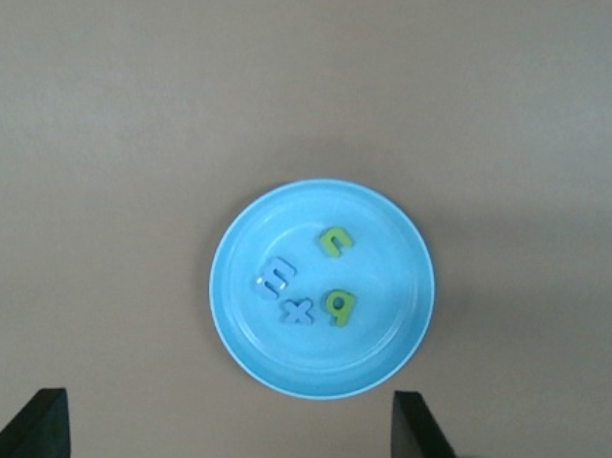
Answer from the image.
The TCP must translate sideways to align with the round shallow blue plate @ (324, 283), by 6.5 cm to the right.
The distance between the lens and the round shallow blue plate @ (324, 283) is 50.6 cm.
